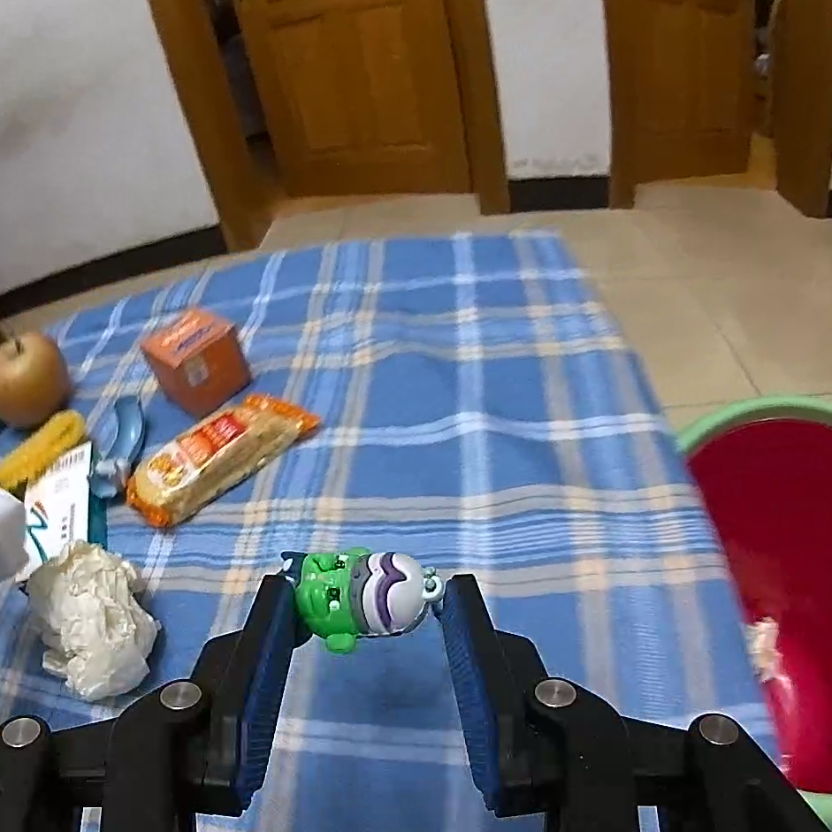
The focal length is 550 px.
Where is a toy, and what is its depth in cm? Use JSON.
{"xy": [348, 593], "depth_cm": 11.7}
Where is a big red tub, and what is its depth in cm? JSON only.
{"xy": [781, 485], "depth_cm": 29.0}
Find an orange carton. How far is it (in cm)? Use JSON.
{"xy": [196, 358], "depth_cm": 29.5}
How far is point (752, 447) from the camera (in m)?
0.278
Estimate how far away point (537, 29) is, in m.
1.200
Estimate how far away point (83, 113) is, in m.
1.411
